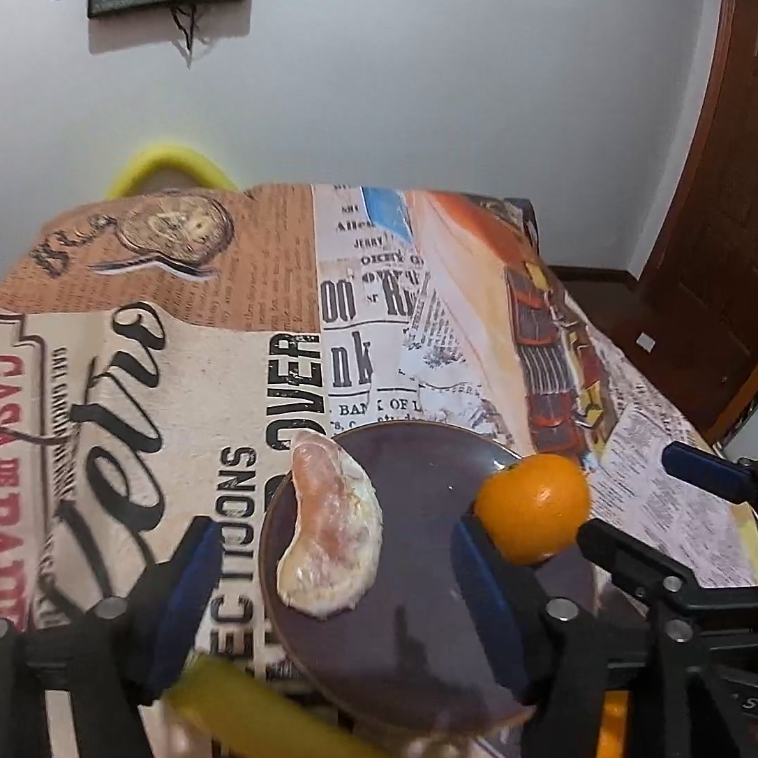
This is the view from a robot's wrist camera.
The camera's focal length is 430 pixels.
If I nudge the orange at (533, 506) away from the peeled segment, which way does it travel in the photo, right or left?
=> right
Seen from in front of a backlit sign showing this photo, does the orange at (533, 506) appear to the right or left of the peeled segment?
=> right
